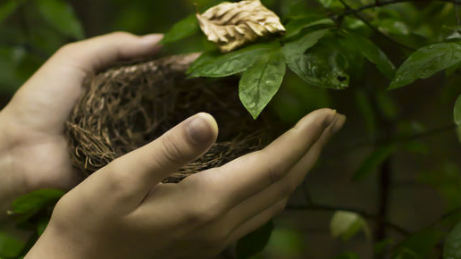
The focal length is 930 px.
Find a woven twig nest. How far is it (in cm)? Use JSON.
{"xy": [155, 112], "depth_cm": 60.8}
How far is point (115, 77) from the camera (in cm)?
58.6
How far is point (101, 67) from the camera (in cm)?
60.5
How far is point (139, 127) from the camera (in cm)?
61.1
